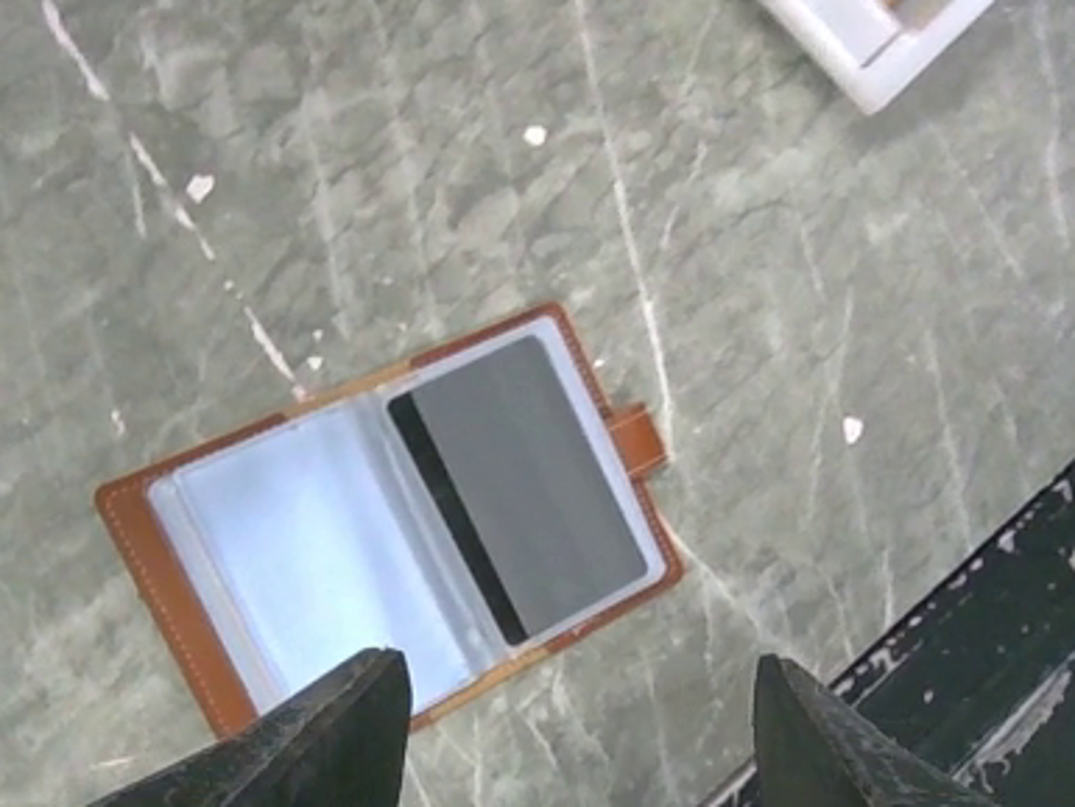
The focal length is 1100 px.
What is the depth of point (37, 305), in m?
0.300
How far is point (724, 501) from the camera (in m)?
0.395
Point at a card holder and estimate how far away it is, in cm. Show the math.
Location: (448, 509)
Opposite edges: (168, 644), (657, 439)
Size in the image = √((657 - 168)² + (644 - 439)²) = 530 px
Physical size ≈ 16.6 cm
Distance from the camera = focal length · physical size / size in the image = 1100 · 16.6 / 530 = 34.5 cm
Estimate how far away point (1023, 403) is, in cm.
46.3
